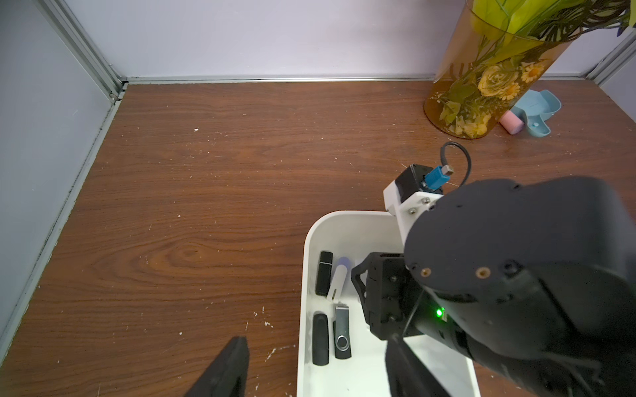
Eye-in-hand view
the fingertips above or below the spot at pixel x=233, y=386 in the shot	Above
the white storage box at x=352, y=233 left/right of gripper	Right
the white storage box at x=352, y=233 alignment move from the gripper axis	5 cm right / 8 cm down
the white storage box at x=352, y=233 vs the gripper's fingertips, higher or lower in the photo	Higher
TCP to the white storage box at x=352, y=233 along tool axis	20 cm
